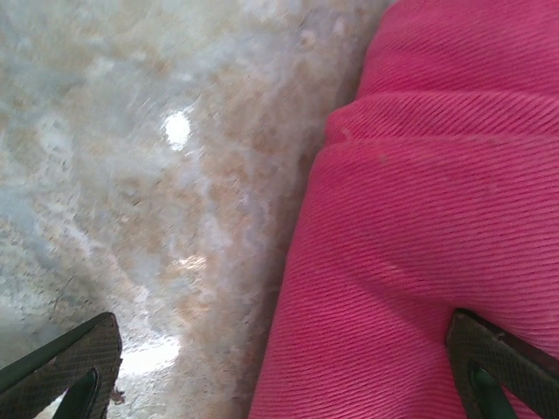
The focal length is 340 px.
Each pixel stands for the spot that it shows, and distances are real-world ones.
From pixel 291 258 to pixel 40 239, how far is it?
0.221 feet

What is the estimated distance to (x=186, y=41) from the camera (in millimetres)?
95

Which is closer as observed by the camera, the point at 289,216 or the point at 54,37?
the point at 54,37

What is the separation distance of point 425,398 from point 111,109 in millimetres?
113

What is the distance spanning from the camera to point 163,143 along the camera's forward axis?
0.320 ft

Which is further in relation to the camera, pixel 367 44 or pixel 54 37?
pixel 367 44

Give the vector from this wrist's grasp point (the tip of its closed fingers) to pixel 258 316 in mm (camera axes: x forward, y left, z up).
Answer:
(38, 10, -8)

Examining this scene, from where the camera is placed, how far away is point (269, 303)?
5.36 inches

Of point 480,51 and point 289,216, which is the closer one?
point 480,51

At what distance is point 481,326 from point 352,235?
0.037 metres

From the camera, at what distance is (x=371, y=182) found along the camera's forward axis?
9.4 cm

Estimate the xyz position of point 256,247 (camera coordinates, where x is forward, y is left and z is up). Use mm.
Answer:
(126, 8, -13)

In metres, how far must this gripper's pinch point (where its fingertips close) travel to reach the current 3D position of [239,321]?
0.038

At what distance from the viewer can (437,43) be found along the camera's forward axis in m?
0.100

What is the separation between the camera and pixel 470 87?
94 mm

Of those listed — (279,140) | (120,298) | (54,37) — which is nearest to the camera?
(54,37)

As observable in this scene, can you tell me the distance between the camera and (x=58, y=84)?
8.0cm

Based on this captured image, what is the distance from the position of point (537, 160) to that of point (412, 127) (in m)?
0.030

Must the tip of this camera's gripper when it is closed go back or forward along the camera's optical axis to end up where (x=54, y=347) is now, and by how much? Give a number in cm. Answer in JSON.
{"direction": "back", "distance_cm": 2.3}

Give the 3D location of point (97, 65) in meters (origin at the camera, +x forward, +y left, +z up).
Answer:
(0.084, 0.045, 0.036)

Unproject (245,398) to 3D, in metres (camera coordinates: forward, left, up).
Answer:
(0.140, 0.013, -0.077)

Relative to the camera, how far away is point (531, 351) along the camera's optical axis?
6.8 centimetres

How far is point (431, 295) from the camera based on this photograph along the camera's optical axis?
0.086 metres

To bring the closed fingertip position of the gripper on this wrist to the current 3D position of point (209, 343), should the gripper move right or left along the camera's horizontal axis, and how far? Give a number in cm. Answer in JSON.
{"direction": "left", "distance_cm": 2.7}

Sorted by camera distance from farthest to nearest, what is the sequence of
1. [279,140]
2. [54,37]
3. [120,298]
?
1. [279,140]
2. [120,298]
3. [54,37]

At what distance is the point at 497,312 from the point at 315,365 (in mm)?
47

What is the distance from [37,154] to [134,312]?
0.169 feet
